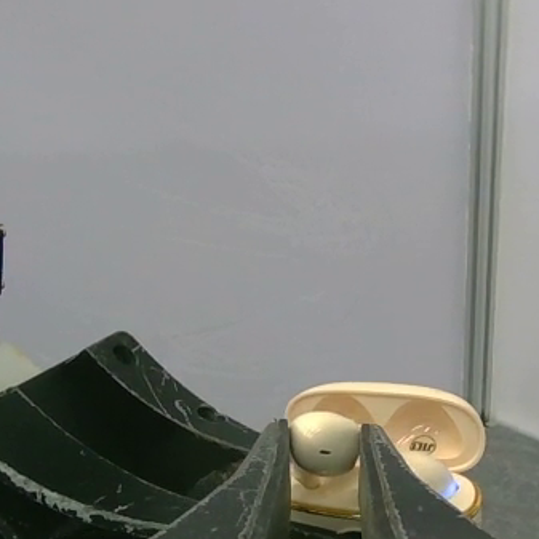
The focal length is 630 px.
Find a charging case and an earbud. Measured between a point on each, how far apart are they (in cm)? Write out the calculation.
Charging case: at (426, 419), depth ≈ 15.5 cm
Earbud: at (323, 439), depth ≈ 14.1 cm
Offset in the image plane ≈ 2.5 cm
Depth offset = 15.5 - 14.1 = 1.4 cm
Straight-line distance = √(offset in the image plane² + depth offset²) = √(2.5² + 1.4²) = 2.9 cm
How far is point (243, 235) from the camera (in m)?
0.68
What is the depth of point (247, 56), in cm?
62.6
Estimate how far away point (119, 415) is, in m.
0.17
